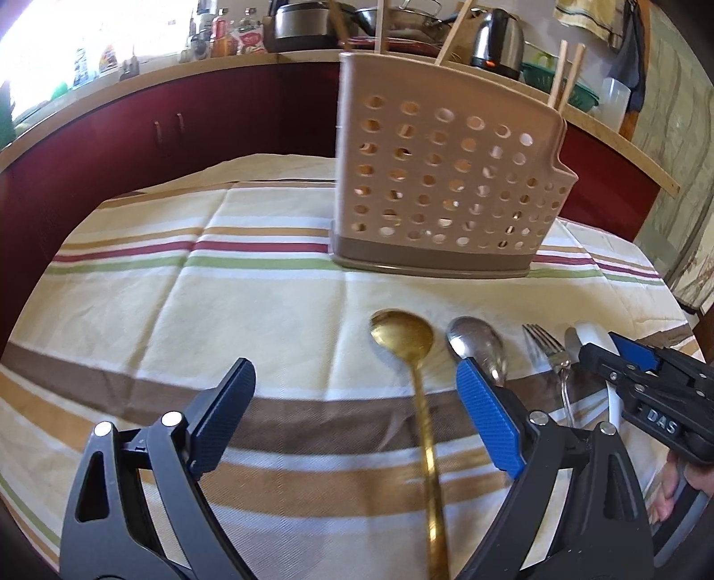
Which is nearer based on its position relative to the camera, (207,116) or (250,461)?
(250,461)

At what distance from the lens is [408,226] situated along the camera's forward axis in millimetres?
177

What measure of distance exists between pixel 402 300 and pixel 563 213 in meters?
0.595

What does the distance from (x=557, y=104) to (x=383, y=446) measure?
0.920ft

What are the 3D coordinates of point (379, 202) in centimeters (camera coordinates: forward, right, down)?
(16.6, 1.4, -5.3)

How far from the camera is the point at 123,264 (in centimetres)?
17.9

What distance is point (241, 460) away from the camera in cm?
10.3

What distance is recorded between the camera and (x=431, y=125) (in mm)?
125

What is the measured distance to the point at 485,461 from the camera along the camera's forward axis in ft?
0.363

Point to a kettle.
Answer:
[498, 38]

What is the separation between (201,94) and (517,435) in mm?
789

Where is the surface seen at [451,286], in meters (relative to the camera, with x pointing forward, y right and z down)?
(0.198, 0.071, -0.001)

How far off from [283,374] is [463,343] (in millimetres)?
105

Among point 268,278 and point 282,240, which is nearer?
point 268,278

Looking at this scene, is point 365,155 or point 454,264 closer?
point 365,155

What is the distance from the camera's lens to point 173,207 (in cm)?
24.4

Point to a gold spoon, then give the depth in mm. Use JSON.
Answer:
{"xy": [404, 338], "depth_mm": 154}

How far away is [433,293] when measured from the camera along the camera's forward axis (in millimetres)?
190

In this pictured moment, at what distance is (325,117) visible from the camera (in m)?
0.671
